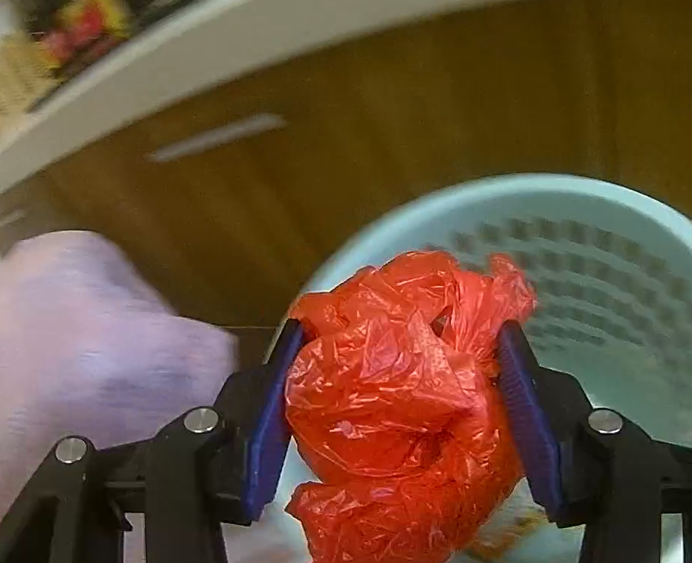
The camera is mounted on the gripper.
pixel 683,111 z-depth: 9.3 in.
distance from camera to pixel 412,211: 11.8 in.
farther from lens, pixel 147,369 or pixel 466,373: Pixel 147,369.
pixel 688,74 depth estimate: 8.4 in.
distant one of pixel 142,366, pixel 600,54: Pixel 142,366.
